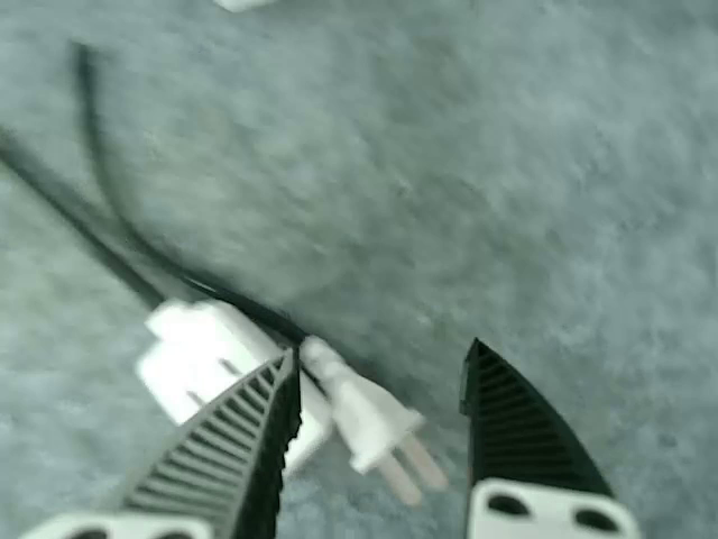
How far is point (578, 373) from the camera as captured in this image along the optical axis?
0.498ft

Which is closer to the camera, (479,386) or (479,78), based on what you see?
(479,386)

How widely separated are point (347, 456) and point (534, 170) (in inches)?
4.08

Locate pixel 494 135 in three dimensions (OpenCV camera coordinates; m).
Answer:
(0.042, -0.041, 0.155)

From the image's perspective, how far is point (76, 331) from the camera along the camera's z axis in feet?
0.514

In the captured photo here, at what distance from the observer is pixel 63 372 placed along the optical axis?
157mm

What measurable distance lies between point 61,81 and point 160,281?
2.80 inches

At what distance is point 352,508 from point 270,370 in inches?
2.61

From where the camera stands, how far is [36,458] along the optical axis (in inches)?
6.15

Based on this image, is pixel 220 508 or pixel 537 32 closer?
pixel 220 508

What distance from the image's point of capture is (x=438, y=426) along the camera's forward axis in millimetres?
153

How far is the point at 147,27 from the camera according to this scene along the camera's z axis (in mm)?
160

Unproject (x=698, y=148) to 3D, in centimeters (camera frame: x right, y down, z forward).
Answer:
(10.3, -3.6, 15.3)

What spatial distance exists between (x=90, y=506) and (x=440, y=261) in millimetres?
131

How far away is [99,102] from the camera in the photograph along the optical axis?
0.159 metres

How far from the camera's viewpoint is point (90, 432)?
156 mm

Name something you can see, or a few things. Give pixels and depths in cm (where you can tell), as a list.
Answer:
- black cable (137,239)
- white block (196,349): 13.4 cm

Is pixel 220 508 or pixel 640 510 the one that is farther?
pixel 640 510
